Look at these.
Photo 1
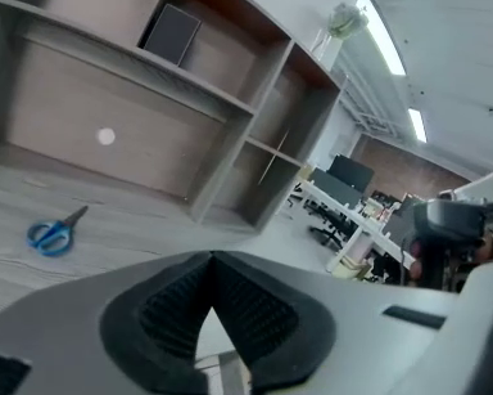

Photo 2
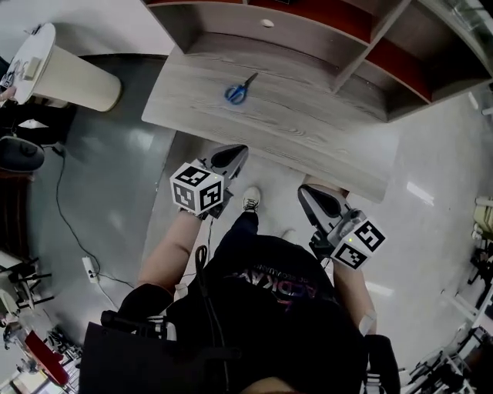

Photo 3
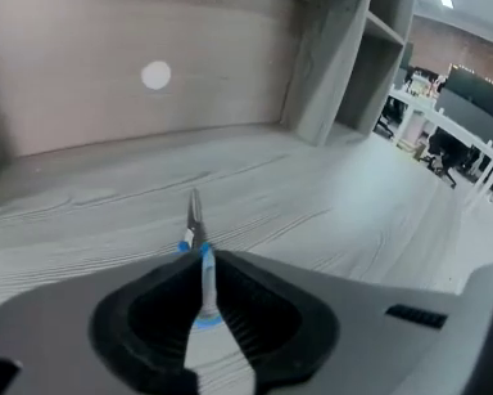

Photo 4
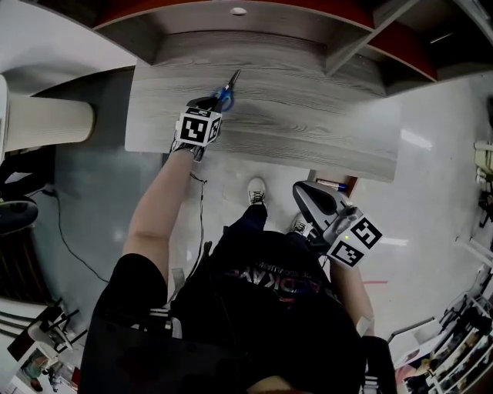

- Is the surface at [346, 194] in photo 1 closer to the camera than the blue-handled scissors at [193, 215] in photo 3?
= no
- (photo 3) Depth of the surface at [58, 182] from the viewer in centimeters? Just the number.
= 18
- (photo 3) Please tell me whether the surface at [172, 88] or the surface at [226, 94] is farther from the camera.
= surface at [226, 94]
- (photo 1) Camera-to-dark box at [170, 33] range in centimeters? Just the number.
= 26
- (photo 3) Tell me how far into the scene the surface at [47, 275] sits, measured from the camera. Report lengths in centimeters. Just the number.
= 12
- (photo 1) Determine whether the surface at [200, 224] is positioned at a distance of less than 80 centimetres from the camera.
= yes
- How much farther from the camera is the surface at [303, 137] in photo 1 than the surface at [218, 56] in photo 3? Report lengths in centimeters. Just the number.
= 35
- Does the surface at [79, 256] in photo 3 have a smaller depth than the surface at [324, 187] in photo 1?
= yes
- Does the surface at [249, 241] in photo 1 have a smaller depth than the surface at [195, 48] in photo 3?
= no
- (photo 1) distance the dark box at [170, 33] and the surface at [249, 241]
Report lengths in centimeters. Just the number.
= 57
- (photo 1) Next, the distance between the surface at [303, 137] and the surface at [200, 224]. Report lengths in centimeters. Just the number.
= 42
